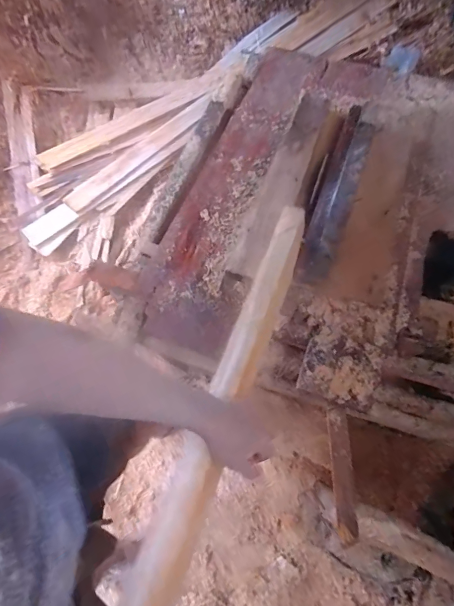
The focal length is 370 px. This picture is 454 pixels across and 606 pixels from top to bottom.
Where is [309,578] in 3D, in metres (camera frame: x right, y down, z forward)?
(0.224, 0.751, 1.012)

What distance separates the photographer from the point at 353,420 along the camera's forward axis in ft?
3.043

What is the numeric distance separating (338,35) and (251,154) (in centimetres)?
159.9

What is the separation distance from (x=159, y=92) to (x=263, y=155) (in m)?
1.064

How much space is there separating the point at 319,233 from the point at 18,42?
1745 mm

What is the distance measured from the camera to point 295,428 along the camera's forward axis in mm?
838

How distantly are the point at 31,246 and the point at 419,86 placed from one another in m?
1.489

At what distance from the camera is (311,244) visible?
80.3cm

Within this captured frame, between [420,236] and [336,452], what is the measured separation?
0.547m

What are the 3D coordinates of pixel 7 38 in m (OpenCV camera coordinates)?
(-0.970, -1.167, 1.636)

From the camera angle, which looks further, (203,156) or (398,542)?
(203,156)

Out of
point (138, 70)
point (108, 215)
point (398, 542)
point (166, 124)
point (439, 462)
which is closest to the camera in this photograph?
point (398, 542)

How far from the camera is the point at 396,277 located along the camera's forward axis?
83.1 centimetres

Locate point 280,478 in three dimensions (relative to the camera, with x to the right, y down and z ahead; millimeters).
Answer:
(156, 508, 1076)

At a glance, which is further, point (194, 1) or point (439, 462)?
point (194, 1)

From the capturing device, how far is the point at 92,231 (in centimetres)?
149.9

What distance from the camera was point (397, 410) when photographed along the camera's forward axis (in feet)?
2.601

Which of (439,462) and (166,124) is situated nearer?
(439,462)

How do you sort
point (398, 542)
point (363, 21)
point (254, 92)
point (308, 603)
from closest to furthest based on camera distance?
1. point (398, 542)
2. point (308, 603)
3. point (254, 92)
4. point (363, 21)

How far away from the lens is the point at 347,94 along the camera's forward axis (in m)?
1.135

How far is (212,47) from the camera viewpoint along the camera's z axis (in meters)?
2.046

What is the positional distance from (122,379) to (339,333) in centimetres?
50.1

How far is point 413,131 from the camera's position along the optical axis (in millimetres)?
1049
